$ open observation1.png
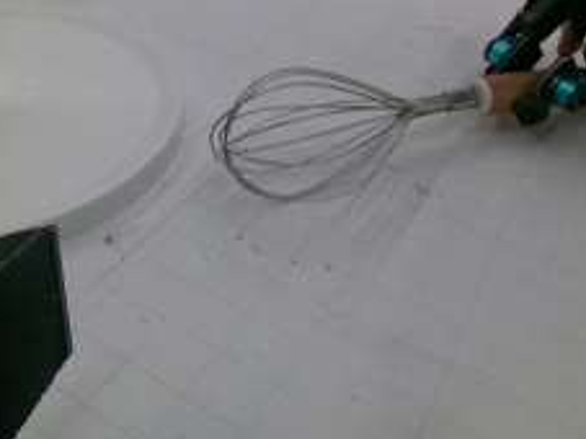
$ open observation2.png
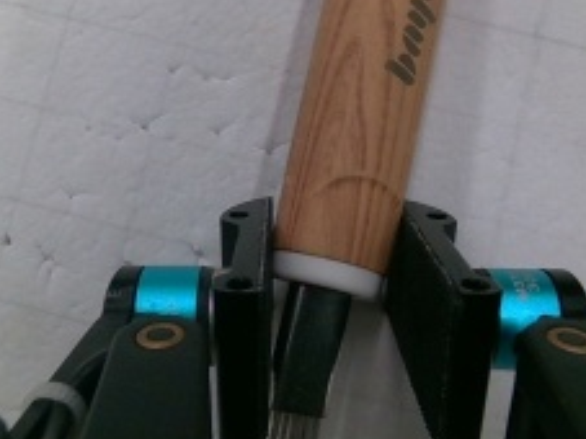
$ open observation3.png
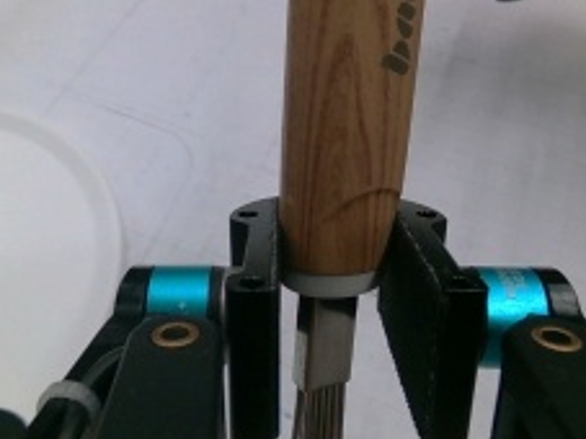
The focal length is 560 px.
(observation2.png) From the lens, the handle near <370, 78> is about 0.084 m away.
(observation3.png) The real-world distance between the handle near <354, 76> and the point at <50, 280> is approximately 0.222 m.
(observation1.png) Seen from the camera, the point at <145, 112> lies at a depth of 0.277 m.
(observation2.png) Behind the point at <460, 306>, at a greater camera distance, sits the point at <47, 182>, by 0.045 m.
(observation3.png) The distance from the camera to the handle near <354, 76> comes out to 0.083 m.
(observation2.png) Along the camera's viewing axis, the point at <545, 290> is 0.073 m out.
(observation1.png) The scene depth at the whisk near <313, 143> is 0.293 m.
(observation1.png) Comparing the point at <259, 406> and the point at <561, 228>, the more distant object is the point at <561, 228>.
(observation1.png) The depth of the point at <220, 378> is 0.186 m.
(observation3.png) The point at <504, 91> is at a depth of 0.363 m.
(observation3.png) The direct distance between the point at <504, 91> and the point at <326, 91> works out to 0.314 m.
